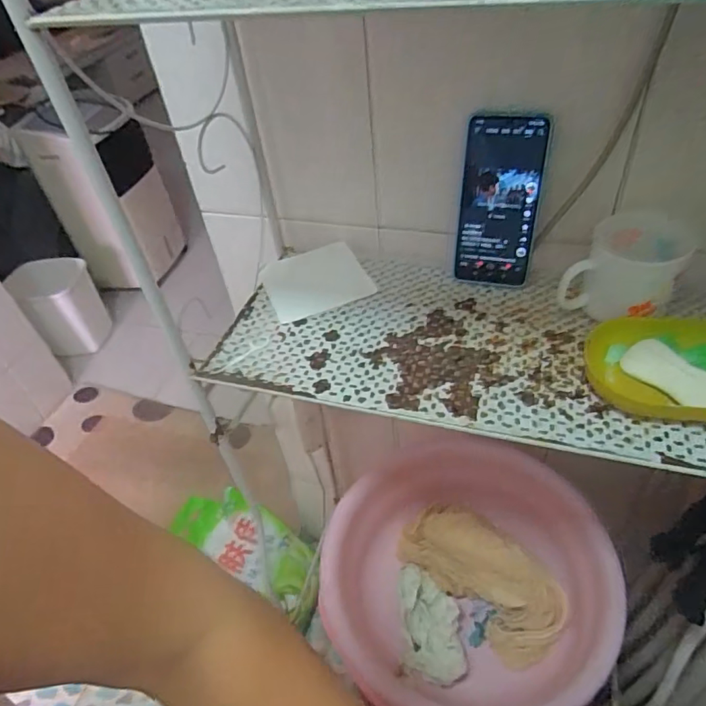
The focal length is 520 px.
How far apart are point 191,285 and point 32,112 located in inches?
32.40

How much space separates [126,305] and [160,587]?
2064 millimetres

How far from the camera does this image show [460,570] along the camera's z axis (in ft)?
2.435

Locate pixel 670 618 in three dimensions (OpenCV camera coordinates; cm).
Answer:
(34.1, 28.5, 56.1)

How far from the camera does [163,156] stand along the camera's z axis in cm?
182.5

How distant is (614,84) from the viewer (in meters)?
0.443

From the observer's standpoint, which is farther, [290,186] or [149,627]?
[290,186]

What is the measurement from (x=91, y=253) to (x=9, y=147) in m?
0.437

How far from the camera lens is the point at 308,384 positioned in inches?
19.67

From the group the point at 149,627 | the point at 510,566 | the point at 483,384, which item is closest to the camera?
the point at 149,627

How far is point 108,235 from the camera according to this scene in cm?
196.7

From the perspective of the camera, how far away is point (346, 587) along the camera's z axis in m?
0.791

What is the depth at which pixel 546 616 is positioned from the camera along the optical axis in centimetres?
68.3

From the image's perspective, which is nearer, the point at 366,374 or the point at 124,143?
the point at 366,374

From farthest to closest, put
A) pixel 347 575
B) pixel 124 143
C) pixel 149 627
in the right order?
pixel 124 143 → pixel 347 575 → pixel 149 627

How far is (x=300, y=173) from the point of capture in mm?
617

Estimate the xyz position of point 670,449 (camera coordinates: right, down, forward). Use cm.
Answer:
(24.5, 7.4, 40.3)

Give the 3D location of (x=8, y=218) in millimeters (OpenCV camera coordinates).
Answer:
(-1262, -492, 1919)

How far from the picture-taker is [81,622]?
231mm

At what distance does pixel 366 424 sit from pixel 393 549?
24.5cm

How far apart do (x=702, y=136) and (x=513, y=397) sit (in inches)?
12.26

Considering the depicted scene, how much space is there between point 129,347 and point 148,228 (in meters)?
0.485
